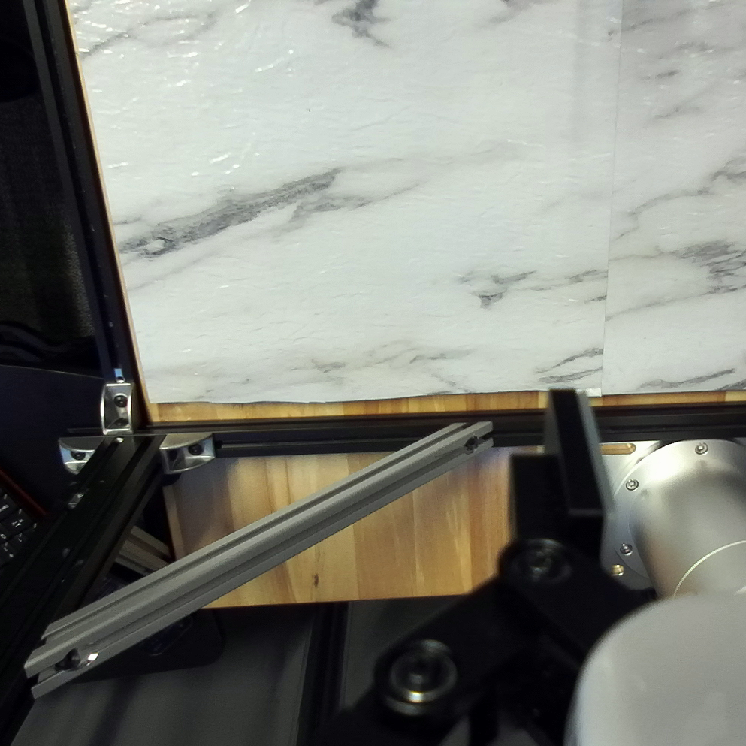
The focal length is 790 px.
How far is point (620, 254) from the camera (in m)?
0.509
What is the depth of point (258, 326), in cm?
51.2
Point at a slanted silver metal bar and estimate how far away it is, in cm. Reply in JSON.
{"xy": [127, 615], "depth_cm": 37.0}
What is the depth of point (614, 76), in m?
0.463
